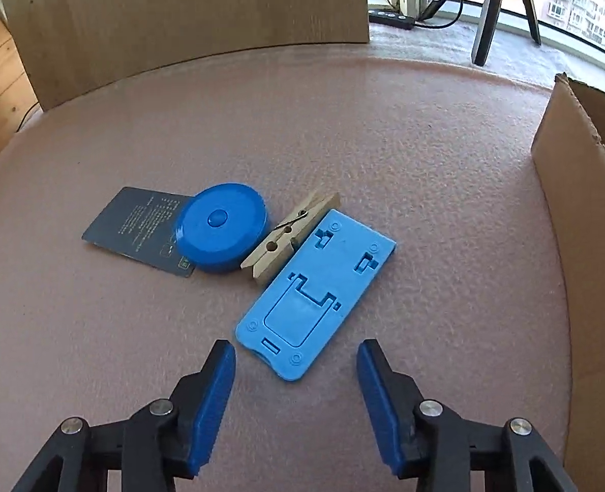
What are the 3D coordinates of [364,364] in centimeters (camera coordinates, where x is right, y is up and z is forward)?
(2.2, -4.2, 10.4)

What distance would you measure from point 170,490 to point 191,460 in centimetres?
1.2

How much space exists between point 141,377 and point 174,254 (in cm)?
6.9

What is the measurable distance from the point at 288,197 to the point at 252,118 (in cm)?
8.8

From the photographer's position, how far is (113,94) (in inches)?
12.65

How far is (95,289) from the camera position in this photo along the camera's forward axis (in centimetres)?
16.1

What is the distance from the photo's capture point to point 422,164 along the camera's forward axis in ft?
0.569

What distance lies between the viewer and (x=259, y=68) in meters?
0.268

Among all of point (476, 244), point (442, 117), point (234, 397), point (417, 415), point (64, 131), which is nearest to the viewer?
point (417, 415)

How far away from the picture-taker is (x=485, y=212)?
151mm

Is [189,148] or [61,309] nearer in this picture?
[61,309]

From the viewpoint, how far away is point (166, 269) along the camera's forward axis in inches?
6.27

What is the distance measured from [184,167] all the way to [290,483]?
198mm

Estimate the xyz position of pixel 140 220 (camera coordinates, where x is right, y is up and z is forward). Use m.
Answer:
(-0.104, 0.018, 0.183)

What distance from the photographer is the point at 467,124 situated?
18.9cm

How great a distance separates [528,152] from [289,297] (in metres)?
0.190

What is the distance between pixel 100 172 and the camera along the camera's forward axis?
225 millimetres

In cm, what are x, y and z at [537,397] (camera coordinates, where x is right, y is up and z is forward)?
(10.6, -6.5, 9.9)

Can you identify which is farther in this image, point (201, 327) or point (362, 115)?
point (362, 115)

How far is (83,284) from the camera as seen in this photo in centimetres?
16.5

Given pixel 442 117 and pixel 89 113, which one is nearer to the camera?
pixel 442 117

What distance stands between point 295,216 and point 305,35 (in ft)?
0.811

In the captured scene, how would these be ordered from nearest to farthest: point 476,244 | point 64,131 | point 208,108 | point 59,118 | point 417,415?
1. point 417,415
2. point 476,244
3. point 208,108
4. point 64,131
5. point 59,118
